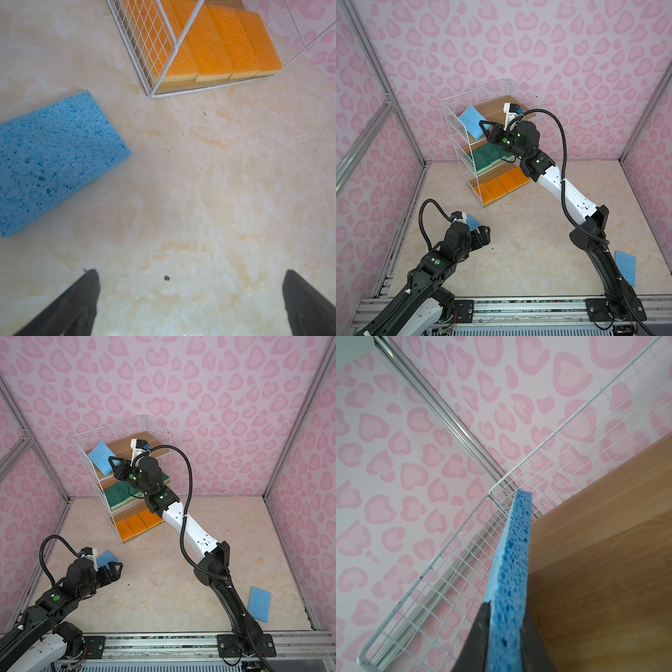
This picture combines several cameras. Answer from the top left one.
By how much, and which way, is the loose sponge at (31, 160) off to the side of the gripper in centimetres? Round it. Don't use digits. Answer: thirteen centimetres to the left
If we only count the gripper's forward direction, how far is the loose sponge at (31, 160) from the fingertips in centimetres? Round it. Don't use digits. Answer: nine centimetres
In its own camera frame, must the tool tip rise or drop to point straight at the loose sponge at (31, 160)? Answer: up
